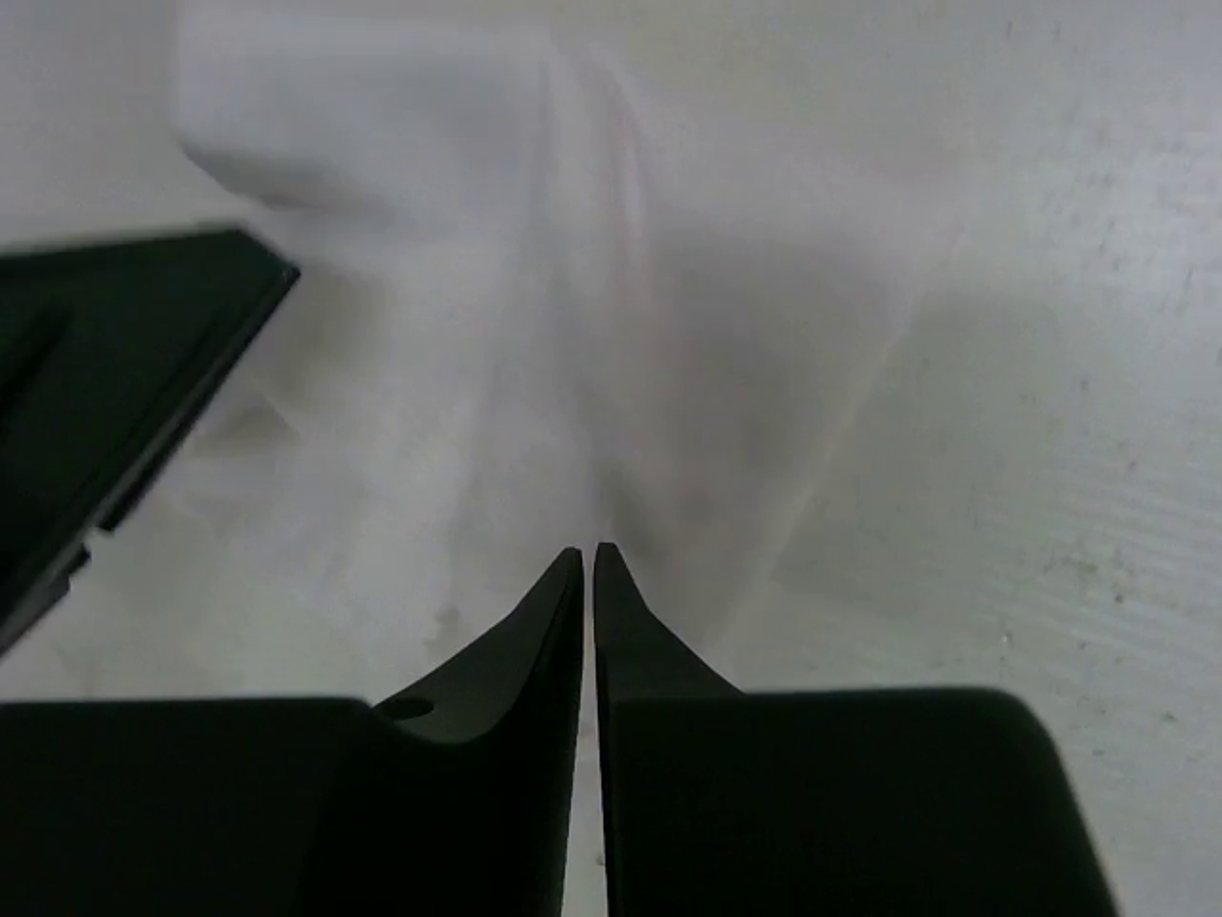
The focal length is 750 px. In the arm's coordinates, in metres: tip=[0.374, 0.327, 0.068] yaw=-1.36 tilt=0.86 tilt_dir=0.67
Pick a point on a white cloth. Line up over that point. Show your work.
White cloth: at (592, 314)
Spot straight below the gripper: (667, 526)
Error right in the picture ≈ -0.018 m
Error up in the picture ≈ 0.051 m
Picture right, in the arm's axes = (cos(yaw), sin(yaw)) = (cos(-1.36), sin(-1.36)) = (0.209, -0.978)
Picture up, in the arm's axes = (-sin(yaw), cos(yaw)) = (0.978, 0.209)
Move = error right · picture right + error up · picture up = -0.018 · (0.209, -0.978) + 0.051 · (0.978, 0.209) = (0.046, 0.028) m
New position = tip + move = (0.374, 0.327) + (0.046, 0.028) = (0.420, 0.355) m
Distance to move = √(0.046² + 0.028²) = 0.054 m
Lined up before the move (within 0.02 m)? 0.054 ≥ 0.02, so no
